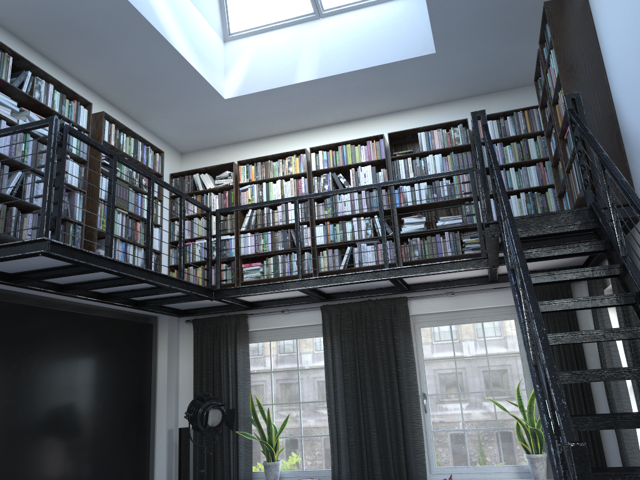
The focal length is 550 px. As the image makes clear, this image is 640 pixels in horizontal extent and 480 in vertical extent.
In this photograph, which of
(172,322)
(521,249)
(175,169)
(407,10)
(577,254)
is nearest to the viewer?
(521,249)

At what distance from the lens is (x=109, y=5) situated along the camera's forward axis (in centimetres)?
439

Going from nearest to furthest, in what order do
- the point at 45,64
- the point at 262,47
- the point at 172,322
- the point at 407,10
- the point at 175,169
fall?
the point at 45,64 < the point at 407,10 < the point at 262,47 < the point at 172,322 < the point at 175,169

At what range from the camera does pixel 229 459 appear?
5.79 metres

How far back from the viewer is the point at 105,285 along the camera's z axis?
454cm

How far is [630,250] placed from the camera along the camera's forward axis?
3.89 meters

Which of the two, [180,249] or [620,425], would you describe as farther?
[180,249]

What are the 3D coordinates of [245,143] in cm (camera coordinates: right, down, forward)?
(-93, -93, 690)

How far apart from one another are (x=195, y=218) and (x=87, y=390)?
7.35ft

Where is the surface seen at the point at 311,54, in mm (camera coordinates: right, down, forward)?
(-87, -1683, 5714)

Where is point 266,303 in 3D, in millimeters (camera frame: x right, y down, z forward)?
(-599, 959, 6203)

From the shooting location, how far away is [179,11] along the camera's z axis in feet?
17.0

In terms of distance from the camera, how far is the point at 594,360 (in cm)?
514

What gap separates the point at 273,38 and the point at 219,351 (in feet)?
11.4

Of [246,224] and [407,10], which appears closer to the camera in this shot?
[407,10]

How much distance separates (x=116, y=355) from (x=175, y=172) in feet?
7.89

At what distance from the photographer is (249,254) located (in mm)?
6156

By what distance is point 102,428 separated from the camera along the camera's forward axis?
517cm

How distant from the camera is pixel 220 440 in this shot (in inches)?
232

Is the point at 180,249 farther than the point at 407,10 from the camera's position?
No

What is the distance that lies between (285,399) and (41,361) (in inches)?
100

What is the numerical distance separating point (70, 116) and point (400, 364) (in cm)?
388

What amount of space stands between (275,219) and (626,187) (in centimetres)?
405
